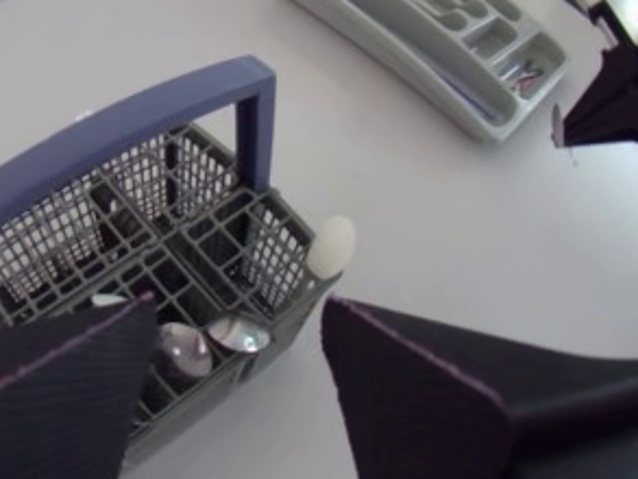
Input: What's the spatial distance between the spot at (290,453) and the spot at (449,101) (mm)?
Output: 405
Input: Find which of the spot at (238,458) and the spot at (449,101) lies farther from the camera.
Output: spot at (449,101)
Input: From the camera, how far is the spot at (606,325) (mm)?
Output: 431
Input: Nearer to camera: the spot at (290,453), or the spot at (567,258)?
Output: spot at (290,453)
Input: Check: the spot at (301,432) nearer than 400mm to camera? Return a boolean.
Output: true
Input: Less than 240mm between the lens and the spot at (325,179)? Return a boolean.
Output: false
